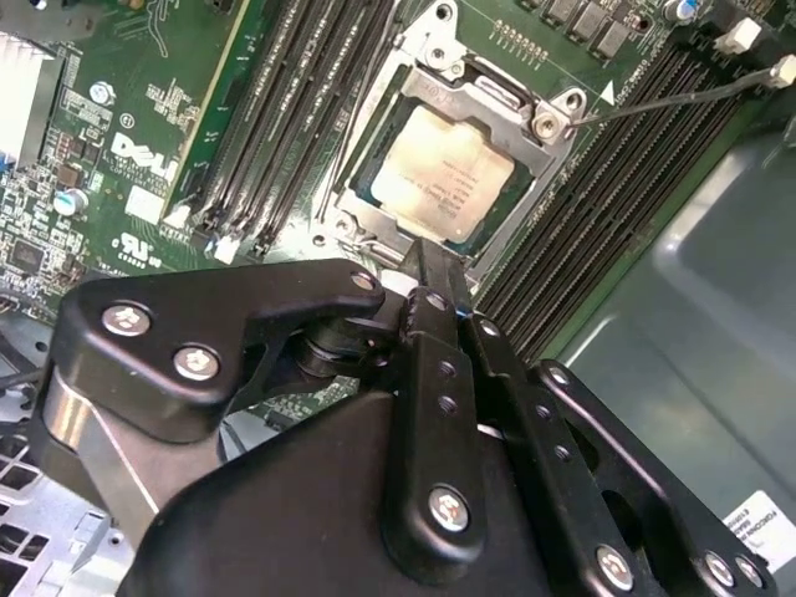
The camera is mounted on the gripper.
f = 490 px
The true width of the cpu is 4.4 cm.
